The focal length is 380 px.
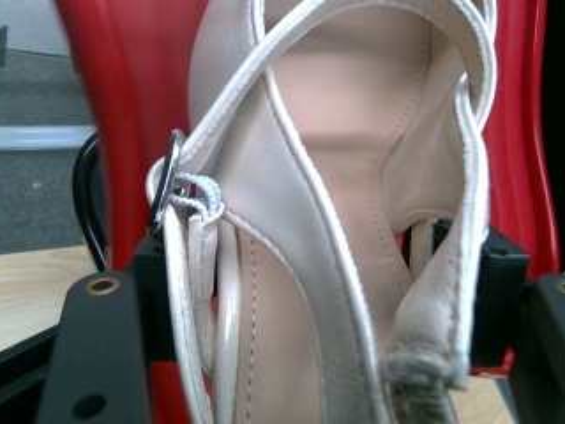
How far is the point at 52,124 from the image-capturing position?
48.66 inches

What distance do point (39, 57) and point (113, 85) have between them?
1557 millimetres

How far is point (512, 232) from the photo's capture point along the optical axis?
25.6 cm

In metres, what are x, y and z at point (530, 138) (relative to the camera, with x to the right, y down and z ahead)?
(0.163, -0.048, 0.256)

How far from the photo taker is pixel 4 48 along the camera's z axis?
4.255ft

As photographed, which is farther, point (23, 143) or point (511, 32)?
point (23, 143)

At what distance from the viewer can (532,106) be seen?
9.91 inches

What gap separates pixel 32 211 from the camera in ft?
3.576

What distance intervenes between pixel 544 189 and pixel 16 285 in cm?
51.6

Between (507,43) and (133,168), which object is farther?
(507,43)

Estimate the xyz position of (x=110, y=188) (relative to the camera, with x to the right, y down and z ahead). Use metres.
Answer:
(-0.056, -0.008, 0.122)

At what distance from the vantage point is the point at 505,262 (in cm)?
7.3

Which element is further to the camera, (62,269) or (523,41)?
(62,269)

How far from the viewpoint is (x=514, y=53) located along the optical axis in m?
0.248

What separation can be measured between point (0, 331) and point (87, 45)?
0.407 metres

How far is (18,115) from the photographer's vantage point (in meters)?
1.209

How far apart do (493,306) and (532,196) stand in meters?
0.229

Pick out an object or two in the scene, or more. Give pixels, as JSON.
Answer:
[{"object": "cream strappy sandal", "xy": [313, 219]}]
